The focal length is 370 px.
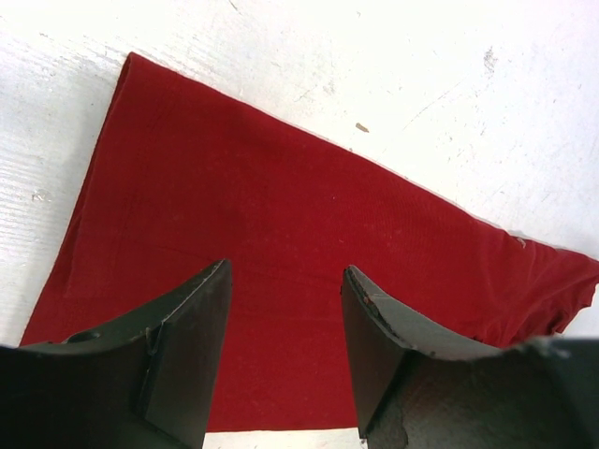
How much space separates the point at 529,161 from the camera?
1.177 ft

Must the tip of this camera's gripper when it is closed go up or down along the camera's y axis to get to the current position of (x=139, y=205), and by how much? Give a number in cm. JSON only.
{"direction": "up", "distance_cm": 3.0}

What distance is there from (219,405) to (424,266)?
0.205 metres

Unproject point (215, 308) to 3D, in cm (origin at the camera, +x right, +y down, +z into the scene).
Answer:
(-2.8, 2.7, 12.4)

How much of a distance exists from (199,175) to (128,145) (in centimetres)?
4.0

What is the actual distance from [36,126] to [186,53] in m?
0.080

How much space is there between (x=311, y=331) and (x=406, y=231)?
11.3 cm

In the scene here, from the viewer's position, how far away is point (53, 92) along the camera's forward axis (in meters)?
0.169

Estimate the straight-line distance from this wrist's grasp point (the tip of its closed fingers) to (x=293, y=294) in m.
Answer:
0.125

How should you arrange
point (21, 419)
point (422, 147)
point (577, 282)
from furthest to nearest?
point (577, 282) → point (422, 147) → point (21, 419)

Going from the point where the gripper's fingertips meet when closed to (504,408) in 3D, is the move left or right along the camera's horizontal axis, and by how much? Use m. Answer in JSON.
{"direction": "right", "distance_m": 0.027}

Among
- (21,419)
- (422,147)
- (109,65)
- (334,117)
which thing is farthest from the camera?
(422,147)

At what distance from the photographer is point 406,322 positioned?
0.086 m

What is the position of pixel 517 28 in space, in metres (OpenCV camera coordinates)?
(0.176, -0.161, 0.292)

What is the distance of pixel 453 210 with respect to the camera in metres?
0.321

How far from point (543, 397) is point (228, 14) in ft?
0.699

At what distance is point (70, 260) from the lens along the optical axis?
0.625 feet

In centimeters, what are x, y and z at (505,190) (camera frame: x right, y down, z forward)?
(20.3, -3.7, 35.7)

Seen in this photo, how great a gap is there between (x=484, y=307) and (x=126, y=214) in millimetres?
359

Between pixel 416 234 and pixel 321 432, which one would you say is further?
pixel 321 432

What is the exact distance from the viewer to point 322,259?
0.894 ft

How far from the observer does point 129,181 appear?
7.59 inches

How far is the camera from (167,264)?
0.710 feet

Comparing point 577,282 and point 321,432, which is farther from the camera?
point 577,282

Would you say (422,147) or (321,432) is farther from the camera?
(321,432)

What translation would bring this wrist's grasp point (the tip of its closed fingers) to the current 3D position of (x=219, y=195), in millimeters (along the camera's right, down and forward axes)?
(-42, -37, 71)

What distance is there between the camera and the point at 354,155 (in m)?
0.256
